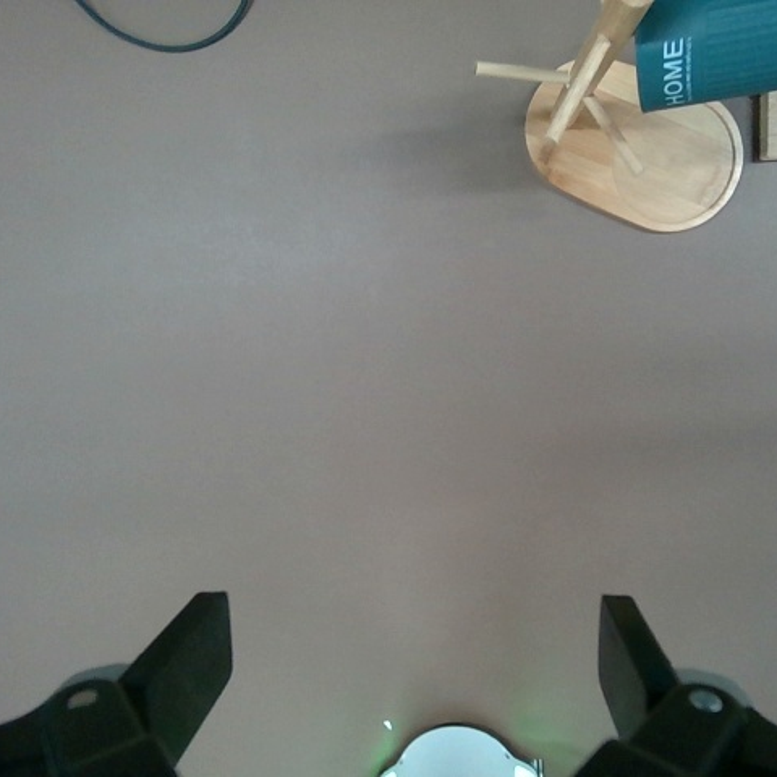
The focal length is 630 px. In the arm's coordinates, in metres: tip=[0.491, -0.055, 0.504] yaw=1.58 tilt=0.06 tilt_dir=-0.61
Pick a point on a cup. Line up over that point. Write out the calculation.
Cup: pixel (722, 49)
Where the gripper would land: (461, 388)
Offset right in the picture ≈ 0.165 m
Offset up in the picture ≈ 0.234 m
Picture right, in the arm's axes = (cos(yaw), sin(yaw)) = (cos(1.58), sin(1.58)) = (-0.009, 1.000)
Picture up, in the arm's axes = (-sin(yaw), cos(yaw)) = (-1.000, -0.009)
Move = offset right × picture right + offset up × picture up = 0.165 × (-0.009, 1.000) + 0.234 × (-1.000, -0.009) = (-0.235, 0.163) m
Goal = tip + move = (0.491, -0.055) + (-0.235, 0.163) = (0.256, 0.108) m
Length of the move = √((-0.235)² + 0.163²) = 0.286 m
Lined up before moving (within 0.02 m)? 0.286 ≥ 0.02, so no
